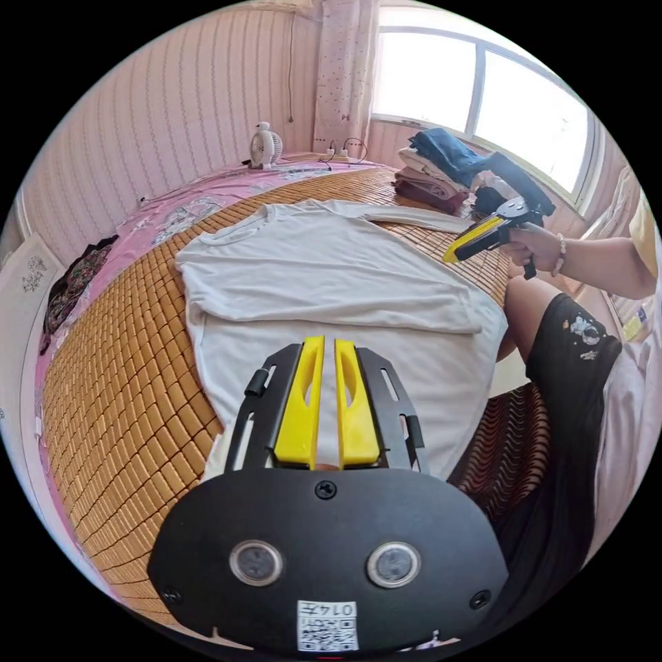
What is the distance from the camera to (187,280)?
1.236 ft

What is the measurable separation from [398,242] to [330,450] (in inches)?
20.54

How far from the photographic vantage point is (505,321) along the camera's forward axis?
0.379 meters

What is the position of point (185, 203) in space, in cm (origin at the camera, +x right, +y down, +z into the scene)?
(-87.2, -78.9, 78.7)

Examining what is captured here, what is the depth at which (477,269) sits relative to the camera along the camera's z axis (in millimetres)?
467

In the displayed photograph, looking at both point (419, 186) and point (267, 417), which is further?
point (419, 186)

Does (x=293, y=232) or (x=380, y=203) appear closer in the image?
(x=293, y=232)

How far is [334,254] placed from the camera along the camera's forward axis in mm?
455

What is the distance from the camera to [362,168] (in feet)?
3.554

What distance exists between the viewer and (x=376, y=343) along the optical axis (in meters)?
0.322

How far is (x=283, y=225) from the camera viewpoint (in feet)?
1.758

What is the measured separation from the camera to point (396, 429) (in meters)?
0.068

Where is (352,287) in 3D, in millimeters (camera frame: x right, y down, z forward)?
(42, -100, 390)

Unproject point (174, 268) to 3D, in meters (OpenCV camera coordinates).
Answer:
(-0.458, -0.198, 0.432)

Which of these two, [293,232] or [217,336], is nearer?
[217,336]

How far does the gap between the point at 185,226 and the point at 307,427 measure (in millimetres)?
958

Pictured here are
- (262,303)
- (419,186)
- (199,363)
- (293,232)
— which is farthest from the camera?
(419,186)

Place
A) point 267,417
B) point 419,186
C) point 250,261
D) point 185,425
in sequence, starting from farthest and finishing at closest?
point 419,186
point 250,261
point 185,425
point 267,417

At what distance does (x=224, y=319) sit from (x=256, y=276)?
0.415ft

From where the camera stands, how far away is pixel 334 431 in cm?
24.4

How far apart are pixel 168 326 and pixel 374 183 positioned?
112.5 cm

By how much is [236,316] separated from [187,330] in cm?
11.2

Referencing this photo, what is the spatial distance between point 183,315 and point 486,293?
73.7 cm
